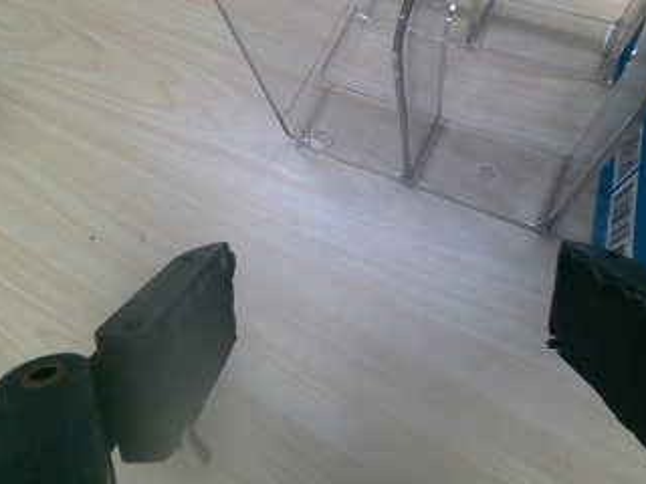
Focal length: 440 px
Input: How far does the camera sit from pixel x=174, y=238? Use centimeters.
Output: 27.7 cm
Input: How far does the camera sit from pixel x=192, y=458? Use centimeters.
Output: 23.8 cm
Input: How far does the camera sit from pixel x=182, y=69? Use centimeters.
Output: 31.4 cm
